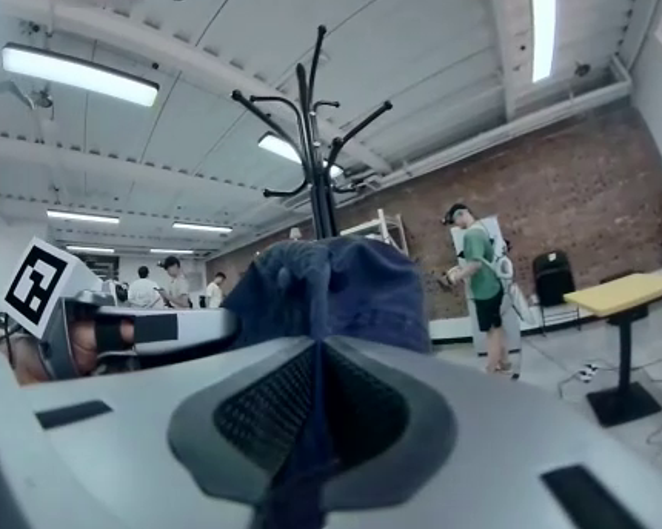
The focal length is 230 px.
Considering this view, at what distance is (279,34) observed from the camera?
3.751 feet

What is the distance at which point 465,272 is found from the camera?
1.79 meters

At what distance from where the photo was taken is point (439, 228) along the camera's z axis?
10.346 ft

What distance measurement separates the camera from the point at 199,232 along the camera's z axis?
4608mm

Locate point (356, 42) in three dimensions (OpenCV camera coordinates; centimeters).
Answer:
(21.8, -169.2, 129.8)

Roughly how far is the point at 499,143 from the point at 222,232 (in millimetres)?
5323

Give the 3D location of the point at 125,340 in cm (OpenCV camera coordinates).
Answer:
(-14.0, 5.8, 12.8)

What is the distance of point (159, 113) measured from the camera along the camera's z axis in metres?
1.60

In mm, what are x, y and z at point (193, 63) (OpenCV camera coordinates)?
(-954, -1344, 1078)

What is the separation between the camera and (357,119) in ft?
7.53

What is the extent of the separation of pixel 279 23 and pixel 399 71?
3.829 ft

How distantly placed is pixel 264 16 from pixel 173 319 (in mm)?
1883

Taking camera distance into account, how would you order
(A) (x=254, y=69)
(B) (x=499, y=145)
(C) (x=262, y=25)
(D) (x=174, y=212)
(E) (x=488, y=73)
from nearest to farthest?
(C) (x=262, y=25), (A) (x=254, y=69), (E) (x=488, y=73), (B) (x=499, y=145), (D) (x=174, y=212)

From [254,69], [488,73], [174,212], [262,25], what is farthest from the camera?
[174,212]

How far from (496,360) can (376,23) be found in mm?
2968

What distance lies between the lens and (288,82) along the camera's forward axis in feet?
5.32

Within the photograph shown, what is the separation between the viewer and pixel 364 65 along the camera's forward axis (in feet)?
5.07

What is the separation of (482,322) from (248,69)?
9.849 ft

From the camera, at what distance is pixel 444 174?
3034mm

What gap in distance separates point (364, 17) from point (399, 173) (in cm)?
217.2

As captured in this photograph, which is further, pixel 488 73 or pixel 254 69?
pixel 488 73

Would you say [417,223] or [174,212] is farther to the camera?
[174,212]

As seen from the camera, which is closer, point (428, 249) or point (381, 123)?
point (381, 123)
